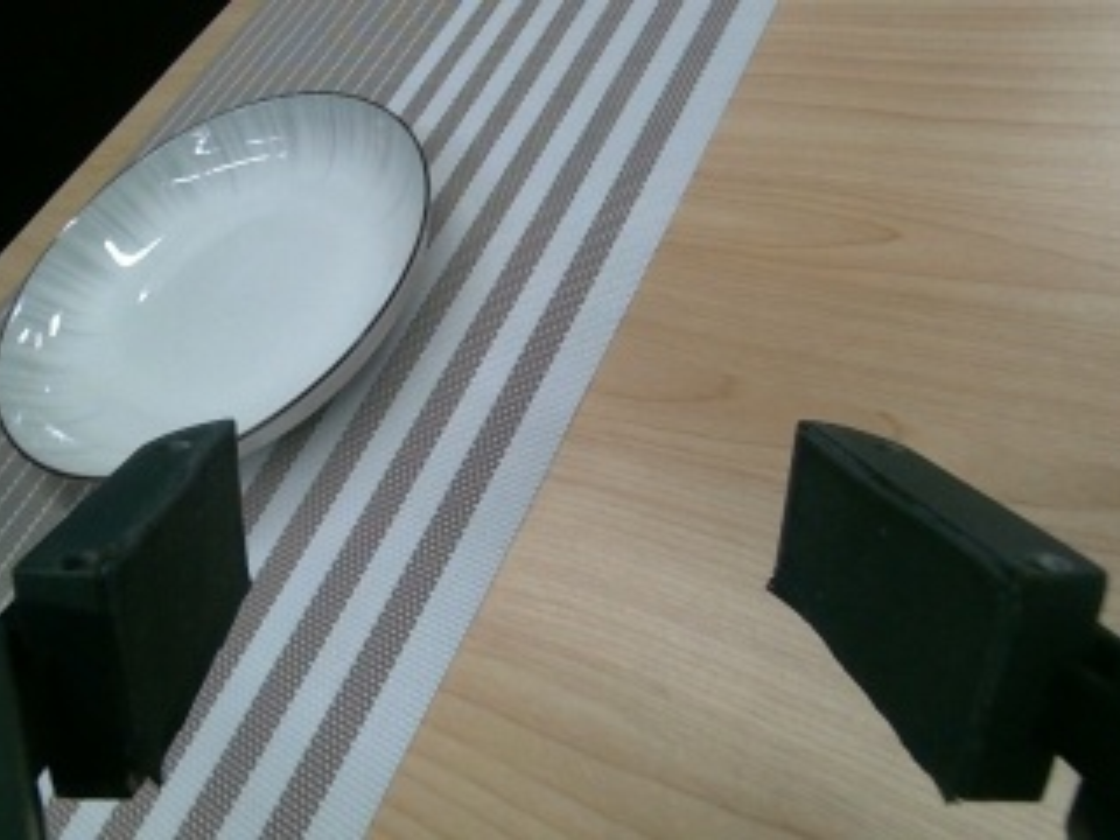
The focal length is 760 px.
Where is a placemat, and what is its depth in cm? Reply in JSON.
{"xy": [561, 96], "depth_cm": 30.2}
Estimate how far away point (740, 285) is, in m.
0.226
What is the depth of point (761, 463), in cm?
19.5
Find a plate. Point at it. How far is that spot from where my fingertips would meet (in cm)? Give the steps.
Where the fingertips would meet: at (510, 464), depth ≈ 11.2 cm
Plate: at (208, 306), depth ≈ 31.0 cm
Ahead = object depth - fingertip depth = 31.0 - 11.2 = 19.8 cm
Right of the fingertips ≈ -10.7 cm
Down from the fingertips ≈ -5.3 cm
Straight-line distance = sqrt(ahead^2 + right^2 + down^2) = sqrt(19.8^2 + (-10.7)^2 + (-5.3)^2) = 23.1 cm
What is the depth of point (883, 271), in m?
0.212
